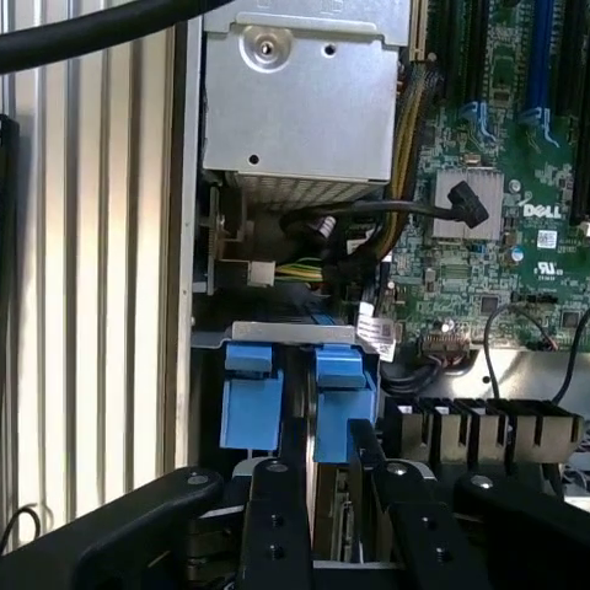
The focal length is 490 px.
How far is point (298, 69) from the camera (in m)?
0.155
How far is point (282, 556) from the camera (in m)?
0.077
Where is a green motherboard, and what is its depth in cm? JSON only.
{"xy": [541, 263], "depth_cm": 32.3}
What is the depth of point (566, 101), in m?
0.306
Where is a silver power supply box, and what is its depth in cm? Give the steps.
Pixel: (300, 79)
Endpoints: (205, 105), (395, 105)
Size in pixels = 395 - 205 = 190 px
Physical size ~ 6.2 cm
Depth = focal length * physical size / size in pixels = 490 * 6.2 / 190 = 16.0 cm
